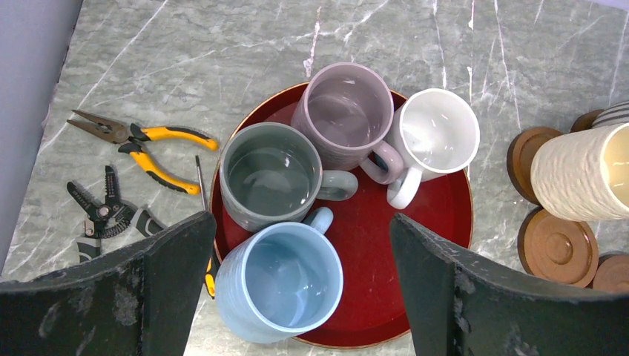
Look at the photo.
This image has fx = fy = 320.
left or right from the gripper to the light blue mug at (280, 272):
left
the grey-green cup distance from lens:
14.5 inches
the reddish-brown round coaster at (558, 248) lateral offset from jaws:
12.8 inches right
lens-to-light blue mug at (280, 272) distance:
13.5 inches
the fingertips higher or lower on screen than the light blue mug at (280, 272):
higher
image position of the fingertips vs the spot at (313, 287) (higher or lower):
higher
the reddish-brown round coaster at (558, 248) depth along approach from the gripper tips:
4.5 inches
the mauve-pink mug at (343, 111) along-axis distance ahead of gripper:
9.1 inches
